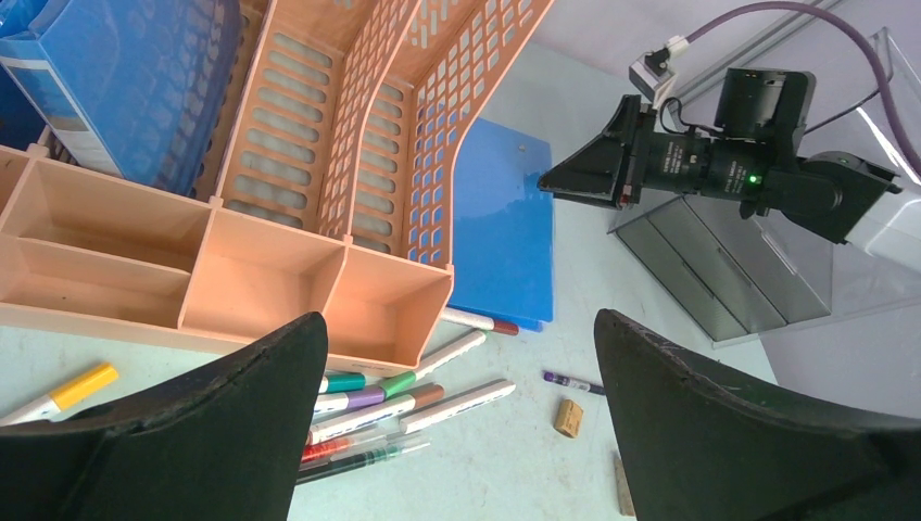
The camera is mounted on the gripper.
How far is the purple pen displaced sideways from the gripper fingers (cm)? 11.6cm right
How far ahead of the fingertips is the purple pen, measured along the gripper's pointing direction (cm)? About 13.4cm
